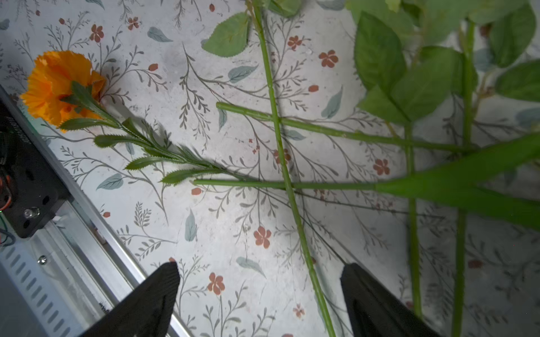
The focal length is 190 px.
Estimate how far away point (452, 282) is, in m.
0.16
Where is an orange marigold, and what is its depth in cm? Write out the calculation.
Location: (60, 67)
Endpoints: (57, 125), (68, 51)
Apparent size = √((68 - 57)² + (125 - 51)²) = 75 px
Real size ≈ 6.2 cm
Depth = focal length × real size / apparent size = 190 × 6.2 / 75 = 15.7 cm
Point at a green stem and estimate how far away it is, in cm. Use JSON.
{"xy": [257, 21], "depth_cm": 18.1}
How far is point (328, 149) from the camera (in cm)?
17.4
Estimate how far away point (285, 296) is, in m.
0.18
